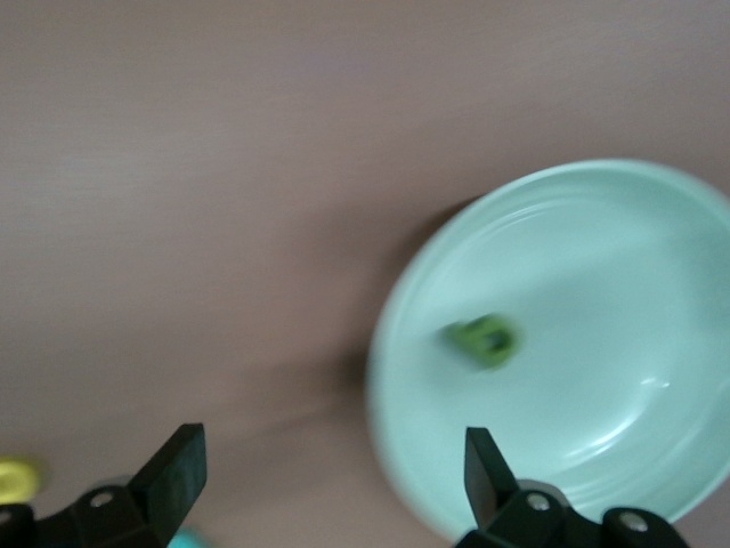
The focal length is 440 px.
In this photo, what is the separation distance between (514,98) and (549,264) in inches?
3.18

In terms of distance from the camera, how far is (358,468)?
9.28 inches

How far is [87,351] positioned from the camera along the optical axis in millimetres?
214

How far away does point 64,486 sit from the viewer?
226 mm

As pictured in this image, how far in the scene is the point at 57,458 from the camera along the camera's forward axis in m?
0.223

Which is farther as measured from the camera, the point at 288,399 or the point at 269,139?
the point at 288,399

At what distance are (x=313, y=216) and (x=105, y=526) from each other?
0.145 m

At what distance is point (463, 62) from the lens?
20.2 centimetres

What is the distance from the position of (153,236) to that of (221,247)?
32 mm

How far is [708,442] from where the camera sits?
0.754 feet

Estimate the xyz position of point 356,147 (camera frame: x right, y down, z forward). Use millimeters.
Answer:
(-5, -60, 206)

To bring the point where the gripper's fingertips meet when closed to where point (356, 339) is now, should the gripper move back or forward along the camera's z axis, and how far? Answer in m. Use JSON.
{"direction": "forward", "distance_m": 0.059}

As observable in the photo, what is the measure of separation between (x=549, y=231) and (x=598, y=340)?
6.5 centimetres

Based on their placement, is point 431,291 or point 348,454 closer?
point 431,291

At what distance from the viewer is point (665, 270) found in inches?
8.67

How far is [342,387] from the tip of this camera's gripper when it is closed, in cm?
6.3

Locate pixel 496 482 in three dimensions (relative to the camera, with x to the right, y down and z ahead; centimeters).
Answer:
(3.4, 5.4, 11.5)

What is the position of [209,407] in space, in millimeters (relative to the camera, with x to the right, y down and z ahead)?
(-81, 67, 223)

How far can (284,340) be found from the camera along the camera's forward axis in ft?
0.721

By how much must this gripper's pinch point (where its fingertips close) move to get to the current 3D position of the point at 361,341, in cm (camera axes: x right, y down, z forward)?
(0.7, -2.7, 5.9)

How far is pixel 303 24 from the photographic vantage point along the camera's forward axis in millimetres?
195

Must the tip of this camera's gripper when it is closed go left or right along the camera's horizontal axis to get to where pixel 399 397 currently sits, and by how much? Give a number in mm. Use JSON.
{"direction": "right", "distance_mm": 26}

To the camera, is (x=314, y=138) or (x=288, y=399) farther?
(x=288, y=399)

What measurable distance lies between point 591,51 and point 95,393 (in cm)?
29.2

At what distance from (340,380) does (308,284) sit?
52 mm
